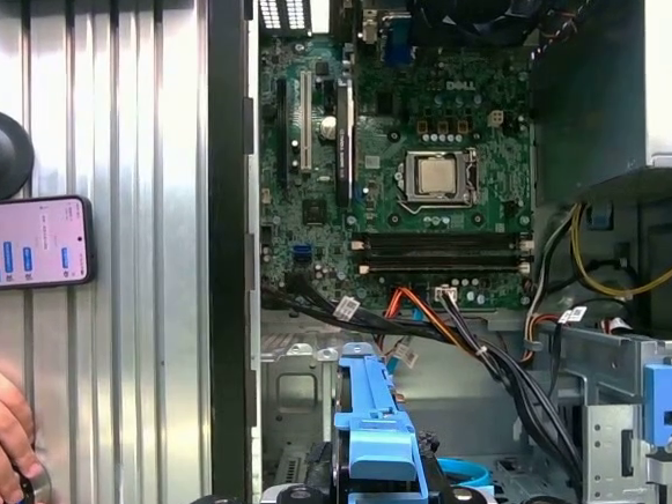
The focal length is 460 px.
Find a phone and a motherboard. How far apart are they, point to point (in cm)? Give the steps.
Phone: pixel (35, 242), depth: about 40.1 cm
Motherboard: pixel (397, 179), depth: about 40.5 cm
Offset across the image: about 32.6 cm
Depth offset = 40.5 - 40.1 = 0.4 cm
Total distance = sqrt(offset across the image^2 + depth offset^2) = sqrt(32.6^2 + 0.4^2) = 32.6 cm
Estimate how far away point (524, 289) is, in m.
0.411
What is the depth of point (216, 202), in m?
0.248
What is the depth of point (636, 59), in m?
0.281
